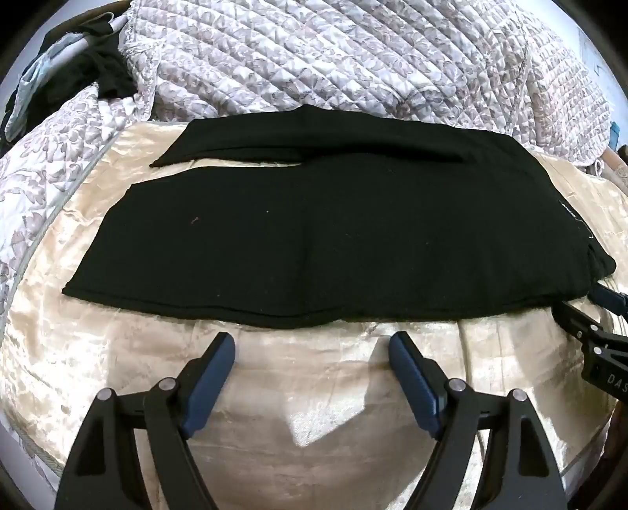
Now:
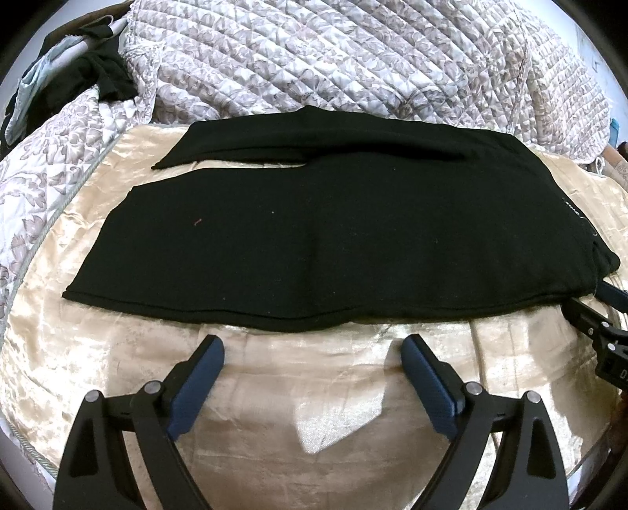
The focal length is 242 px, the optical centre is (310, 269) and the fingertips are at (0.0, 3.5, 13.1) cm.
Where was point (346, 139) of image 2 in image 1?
[344, 139]
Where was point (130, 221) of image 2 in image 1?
[129, 218]
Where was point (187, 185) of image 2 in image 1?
[185, 184]
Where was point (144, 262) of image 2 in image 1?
[142, 259]
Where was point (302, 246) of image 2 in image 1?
[296, 246]
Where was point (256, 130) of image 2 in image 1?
[254, 129]
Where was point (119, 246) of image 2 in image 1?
[118, 243]
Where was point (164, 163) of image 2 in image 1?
[162, 161]
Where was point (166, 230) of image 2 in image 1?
[163, 226]
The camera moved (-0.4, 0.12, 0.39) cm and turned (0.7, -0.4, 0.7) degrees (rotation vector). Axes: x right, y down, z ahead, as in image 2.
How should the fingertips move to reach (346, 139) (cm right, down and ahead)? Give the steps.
Same point in image 1: (344, 139)
Lens distortion: too large to triangulate
Depth by eye ~ 22.1 cm
Right of the camera ~ 3.8 cm
Down from the camera ~ -13.3 cm
From the fingertips = (right, down, depth) - fingertips = (3.8, -13.3, 22.1) - (0.0, 3.5, 13.1) = (3.8, -16.8, 9.0) cm
Is that point where the fingertips would close? no
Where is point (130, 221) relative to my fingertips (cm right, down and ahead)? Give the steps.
Same point in image 1: (129, 218)
Lens distortion: too large to triangulate
Depth by eye ~ 16.4 cm
Right of the camera ~ -15.5 cm
Down from the camera ~ -4.2 cm
From the fingertips = (right, down, depth) - fingertips = (-15.5, -4.2, 16.4) - (0.0, 3.5, 13.1) = (-15.5, -7.7, 3.3) cm
Is that point where the fingertips would close? no
